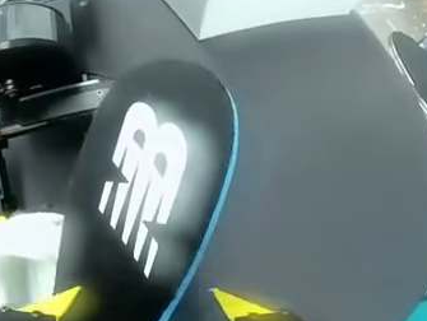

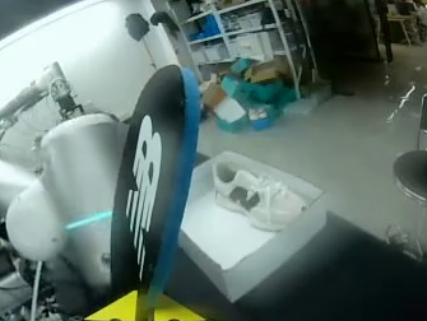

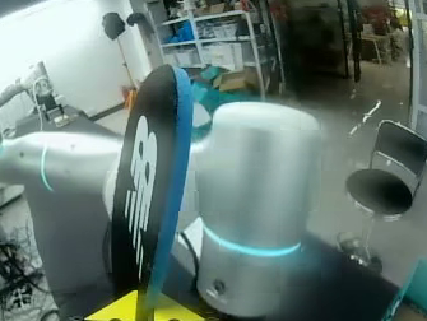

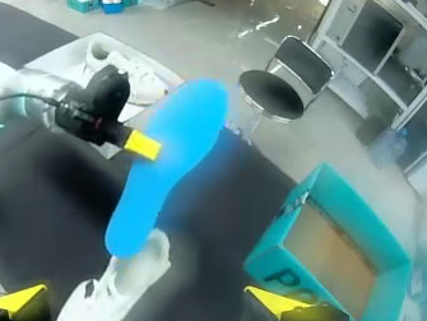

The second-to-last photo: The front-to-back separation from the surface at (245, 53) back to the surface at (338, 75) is 1469 millimeters.
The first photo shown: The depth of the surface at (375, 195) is 264 millimeters.
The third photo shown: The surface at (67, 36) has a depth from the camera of 3833 millimeters.
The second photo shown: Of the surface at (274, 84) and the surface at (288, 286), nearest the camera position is the surface at (288, 286).
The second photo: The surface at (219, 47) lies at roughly 4230 millimeters from the camera.
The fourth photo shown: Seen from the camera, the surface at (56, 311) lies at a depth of 387 millimeters.
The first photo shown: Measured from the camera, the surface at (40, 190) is 190 millimeters away.
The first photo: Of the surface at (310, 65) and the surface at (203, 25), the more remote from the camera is the surface at (310, 65).
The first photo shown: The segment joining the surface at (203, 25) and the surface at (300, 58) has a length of 120 millimeters.
